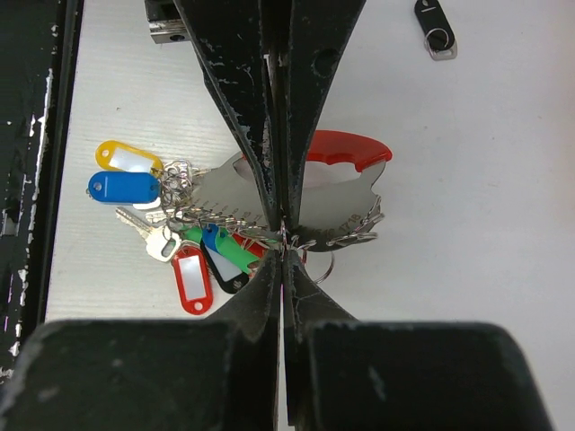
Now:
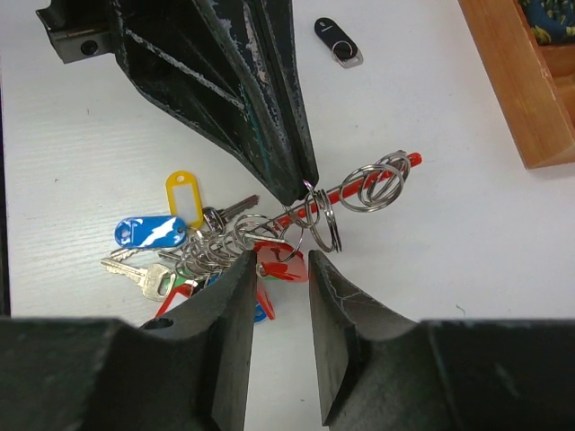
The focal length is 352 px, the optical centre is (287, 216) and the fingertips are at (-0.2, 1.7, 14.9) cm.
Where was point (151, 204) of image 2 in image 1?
[200, 155]
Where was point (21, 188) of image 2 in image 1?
[84, 108]
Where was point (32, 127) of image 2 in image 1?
[106, 49]
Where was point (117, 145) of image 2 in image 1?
[181, 88]
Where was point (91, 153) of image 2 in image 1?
[155, 89]
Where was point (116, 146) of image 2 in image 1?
[180, 88]
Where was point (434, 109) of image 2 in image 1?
[515, 129]
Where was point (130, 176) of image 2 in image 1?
[187, 122]
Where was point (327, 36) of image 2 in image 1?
[426, 19]
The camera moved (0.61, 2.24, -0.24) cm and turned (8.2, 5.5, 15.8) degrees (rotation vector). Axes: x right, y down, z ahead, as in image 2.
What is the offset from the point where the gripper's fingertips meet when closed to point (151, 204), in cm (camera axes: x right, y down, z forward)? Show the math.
Same point in image 1: (200, 155)
Lens distortion: small
Corrected for the turn = (200, 155) rotated by (-8.2, -5.5, -15.8) degrees = (158, 235)
Disparity in y = 235 - 204 = 31 px
Pixels from centre = 235 - 216 = 19 px
Depth = (focal length * move down - pixels from centre * move ahead) / disparity = (352 * 2.24 - 19 * (-0.24)) / 31 = (788.48 - (-4.56)) / 31 = 793.04 / 31 = 25.6 cm
Right of the camera = (x - centre x) * depth / focal length = (151 - 287) * 25.6 / 352 = -9.9 cm
Down from the camera = (y - centre y) * depth / focal length = (204 - 216) * 25.6 / 352 = -0.9 cm
Offset = (right, down, depth) - fingertips = (-9.9, -0.9, 25.6) - (-0.2, 1.7, 14.9) = (-9.7, -2.6, 10.7) cm
Is that point where the fingertips would close? no
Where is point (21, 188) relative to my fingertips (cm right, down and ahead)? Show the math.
Same point in image 1: (84, 108)
Lens distortion: small
Corrected for the turn = (84, 108) rotated by (-8.2, -5.5, -15.8) degrees = (25, 221)
Disparity in y = 221 - 188 = 33 px
Pixels from centre = 221 - 216 = 5 px
Depth = (focal length * move down - pixels from centre * move ahead) / disparity = (352 * 2.24 - 5 * (-0.24)) / 33 = (788.48 - (-1.2)) / 33 = 789.68 / 33 = 23.9 cm
Right of the camera: about -18.3 cm
Down from the camera: about -2.0 cm
Offset = (right, down, depth) - fingertips = (-18.3, -2.0, 23.9) - (-0.2, 1.7, 14.9) = (-18.1, -3.7, 9.0) cm
Is that point where the fingertips would close? no
